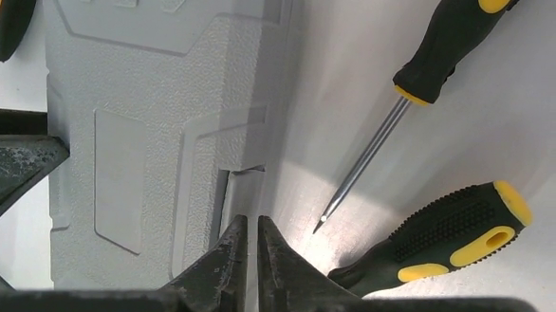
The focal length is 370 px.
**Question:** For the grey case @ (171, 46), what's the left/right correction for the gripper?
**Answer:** Left: 3.0 centimetres

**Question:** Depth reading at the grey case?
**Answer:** Around 14.3 centimetres

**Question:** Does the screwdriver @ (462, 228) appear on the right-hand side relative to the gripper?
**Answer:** Yes

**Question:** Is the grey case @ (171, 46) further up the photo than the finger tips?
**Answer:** Yes

